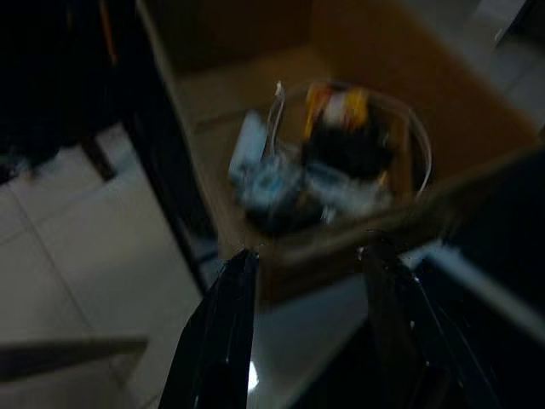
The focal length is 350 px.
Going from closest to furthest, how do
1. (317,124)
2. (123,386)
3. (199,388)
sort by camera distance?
(199,388), (317,124), (123,386)

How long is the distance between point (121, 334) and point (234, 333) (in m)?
0.867

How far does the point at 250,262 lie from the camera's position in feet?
0.328

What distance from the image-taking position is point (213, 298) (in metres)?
0.085

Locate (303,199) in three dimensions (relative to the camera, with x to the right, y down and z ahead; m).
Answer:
(0.031, -0.008, 0.390)

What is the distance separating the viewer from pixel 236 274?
3.64 inches

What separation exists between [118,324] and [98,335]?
51mm

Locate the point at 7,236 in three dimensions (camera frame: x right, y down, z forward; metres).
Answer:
(-0.729, 0.078, 0.935)

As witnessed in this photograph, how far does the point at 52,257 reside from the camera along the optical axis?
90.1cm

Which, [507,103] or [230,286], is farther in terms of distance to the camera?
[507,103]

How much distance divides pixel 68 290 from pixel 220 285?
943 millimetres

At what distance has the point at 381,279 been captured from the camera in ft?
0.303

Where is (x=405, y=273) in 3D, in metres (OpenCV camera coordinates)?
(0.033, 0.017, 0.087)

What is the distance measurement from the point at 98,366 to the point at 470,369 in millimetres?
923

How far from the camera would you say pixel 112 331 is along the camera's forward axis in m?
0.821

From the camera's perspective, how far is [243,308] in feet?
0.270

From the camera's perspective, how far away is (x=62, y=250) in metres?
0.909

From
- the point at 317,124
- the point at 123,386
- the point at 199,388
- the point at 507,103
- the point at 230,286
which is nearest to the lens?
the point at 199,388

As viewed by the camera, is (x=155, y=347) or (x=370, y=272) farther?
(x=155, y=347)

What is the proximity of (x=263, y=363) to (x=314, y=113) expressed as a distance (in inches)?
23.00

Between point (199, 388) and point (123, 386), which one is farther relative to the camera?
point (123, 386)

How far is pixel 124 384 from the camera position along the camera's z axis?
780 millimetres

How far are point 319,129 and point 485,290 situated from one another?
72.9 centimetres
